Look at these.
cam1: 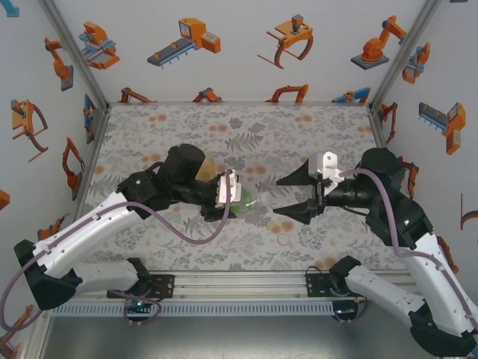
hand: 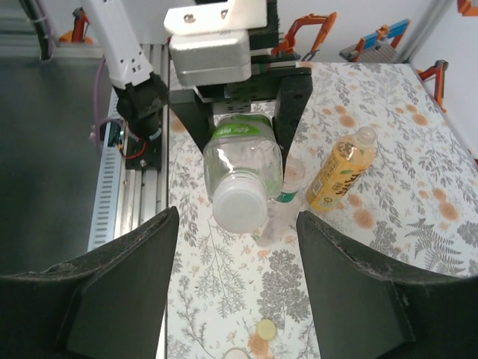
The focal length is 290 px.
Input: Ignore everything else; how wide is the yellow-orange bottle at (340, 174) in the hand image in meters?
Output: 0.058 meters.
